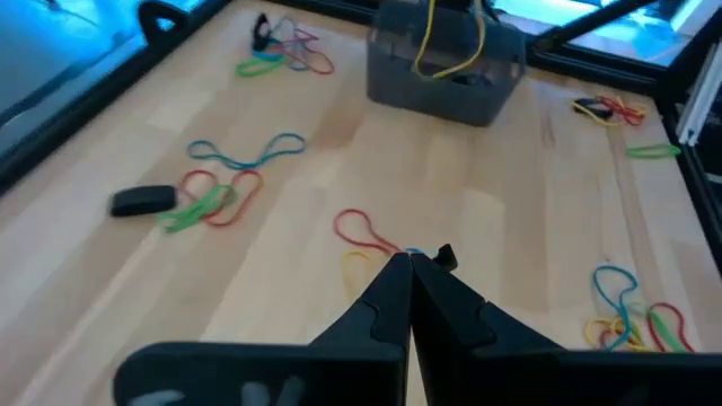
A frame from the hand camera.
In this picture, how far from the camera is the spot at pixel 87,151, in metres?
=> 0.384 metres.
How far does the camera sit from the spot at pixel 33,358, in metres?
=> 0.264 metres.
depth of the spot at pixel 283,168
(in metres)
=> 0.401 metres.
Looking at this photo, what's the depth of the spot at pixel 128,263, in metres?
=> 0.315 metres.
